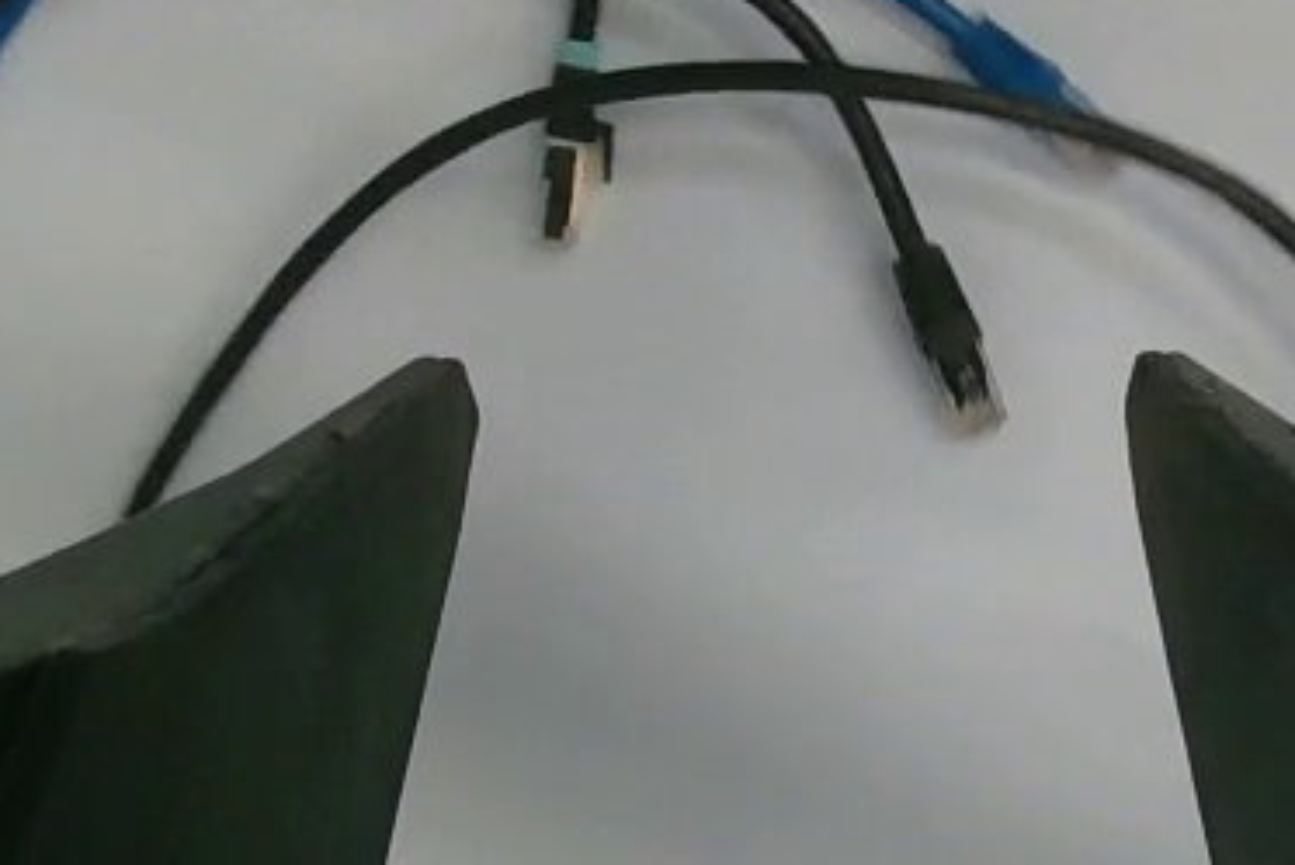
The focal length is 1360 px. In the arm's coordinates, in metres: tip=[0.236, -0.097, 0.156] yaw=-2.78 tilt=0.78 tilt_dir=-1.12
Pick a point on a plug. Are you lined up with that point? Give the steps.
Plug: pixel (935, 310)
Spot straight below the gripper: (866, 249)
Error right in the picture: about 0.016 m
Error up in the picture: about -0.011 m
Picture right, in the arm's axes = (cos(yaw), sin(yaw)) = (cos(-2.78), sin(-2.78)) = (-0.935, -0.354)
Picture up, in the arm's axes = (-sin(yaw), cos(yaw)) = (0.354, -0.935)
Move = error right * picture right + error up * picture up = 0.016 * (-0.935, -0.354) + (-0.011) * (0.354, -0.935) = (-0.019, 0.005) m
Goal = tip + move = (0.236, -0.097) + (-0.019, 0.005) = (0.217, -0.092) m
Distance to move = sqrt((-0.019)^2 + 0.005^2) = 0.01965 m
Lined up (within 0.02 m)? 0.01965 < 0.02, so yes
